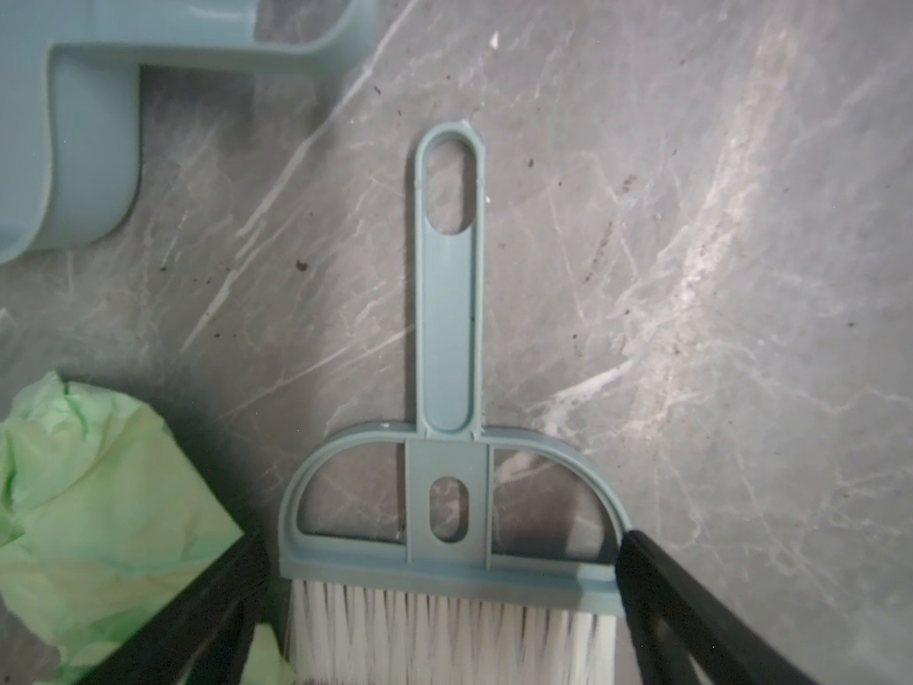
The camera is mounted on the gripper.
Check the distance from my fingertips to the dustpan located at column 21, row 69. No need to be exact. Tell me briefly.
Looks like 178mm.

